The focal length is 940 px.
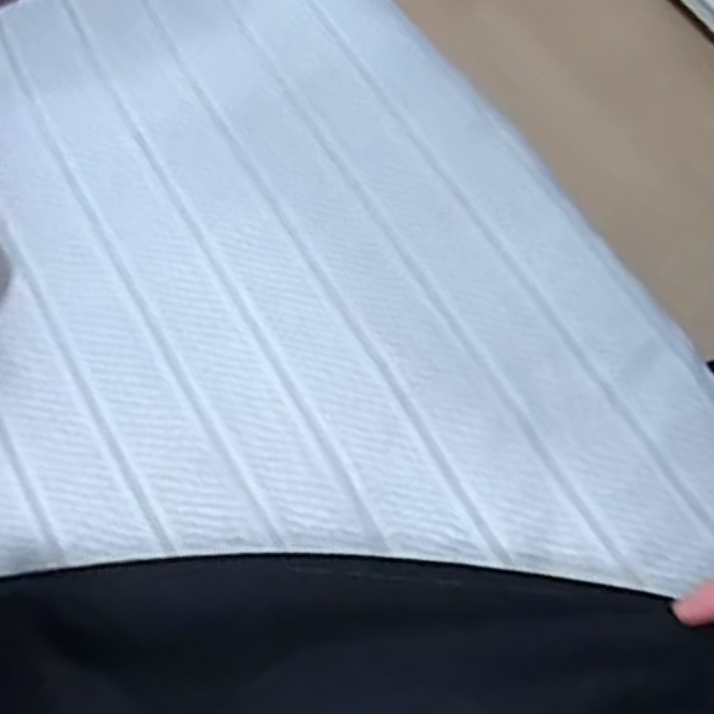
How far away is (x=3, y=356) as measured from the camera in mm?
602

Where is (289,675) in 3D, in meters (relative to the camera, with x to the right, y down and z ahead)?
(-0.029, 0.143, 0.439)

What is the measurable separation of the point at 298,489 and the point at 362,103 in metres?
0.276

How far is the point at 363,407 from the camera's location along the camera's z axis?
1.845 ft

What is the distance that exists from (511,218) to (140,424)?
26.4 cm

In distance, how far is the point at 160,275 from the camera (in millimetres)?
612

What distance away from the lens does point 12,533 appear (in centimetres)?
55.4

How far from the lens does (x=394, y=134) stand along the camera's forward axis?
2.089 ft

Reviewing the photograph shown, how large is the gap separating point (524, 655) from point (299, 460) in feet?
0.565

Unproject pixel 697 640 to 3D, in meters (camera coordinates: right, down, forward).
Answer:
(0.163, 0.134, 0.446)

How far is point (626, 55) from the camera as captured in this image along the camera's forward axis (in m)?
1.372

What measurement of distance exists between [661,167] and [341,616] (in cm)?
103.5

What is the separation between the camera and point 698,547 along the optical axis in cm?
50.8

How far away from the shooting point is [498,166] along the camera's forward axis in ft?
2.034

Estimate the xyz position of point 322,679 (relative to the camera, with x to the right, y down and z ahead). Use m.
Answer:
(-0.014, 0.144, 0.437)

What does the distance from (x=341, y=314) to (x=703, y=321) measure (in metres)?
0.868

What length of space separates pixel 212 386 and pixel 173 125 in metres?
0.204

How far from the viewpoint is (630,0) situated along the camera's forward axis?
1.426m
